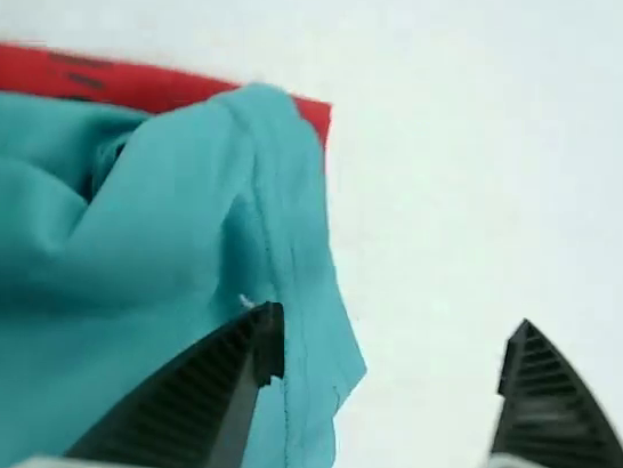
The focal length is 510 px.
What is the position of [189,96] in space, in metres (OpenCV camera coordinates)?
(-0.041, -0.047, 0.177)

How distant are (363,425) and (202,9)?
17.9cm

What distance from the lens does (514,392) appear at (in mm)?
96

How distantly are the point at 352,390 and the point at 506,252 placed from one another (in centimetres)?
9.7

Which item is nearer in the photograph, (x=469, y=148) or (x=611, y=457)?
(x=611, y=457)

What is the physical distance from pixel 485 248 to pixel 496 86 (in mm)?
75

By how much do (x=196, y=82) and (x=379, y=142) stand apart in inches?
3.23

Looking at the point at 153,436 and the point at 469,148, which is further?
the point at 469,148

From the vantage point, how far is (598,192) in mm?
255

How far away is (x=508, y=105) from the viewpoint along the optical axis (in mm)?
241

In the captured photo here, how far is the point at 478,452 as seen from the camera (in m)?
0.231

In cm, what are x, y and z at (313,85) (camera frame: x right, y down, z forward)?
(0.1, -6.1, 21.4)

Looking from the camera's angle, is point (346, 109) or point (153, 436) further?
point (346, 109)

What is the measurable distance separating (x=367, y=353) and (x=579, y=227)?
0.124 metres

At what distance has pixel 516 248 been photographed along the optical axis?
0.790ft

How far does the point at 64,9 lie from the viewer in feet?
0.614

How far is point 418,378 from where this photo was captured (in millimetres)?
224

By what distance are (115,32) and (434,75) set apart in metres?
0.132

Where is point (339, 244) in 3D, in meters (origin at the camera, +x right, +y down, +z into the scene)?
(0.012, 0.005, 0.215)

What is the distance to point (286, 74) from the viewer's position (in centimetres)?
21.1

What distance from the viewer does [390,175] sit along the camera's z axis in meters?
0.223
